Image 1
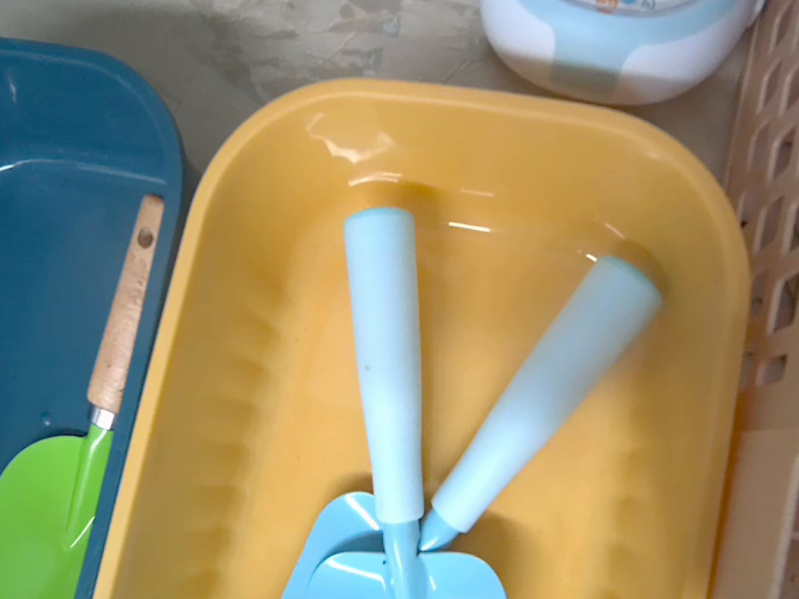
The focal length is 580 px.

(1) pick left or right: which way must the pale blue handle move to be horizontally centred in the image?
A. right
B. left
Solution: B
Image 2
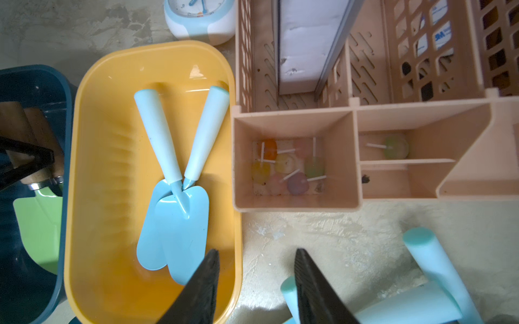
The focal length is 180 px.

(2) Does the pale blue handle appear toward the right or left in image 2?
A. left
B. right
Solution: A
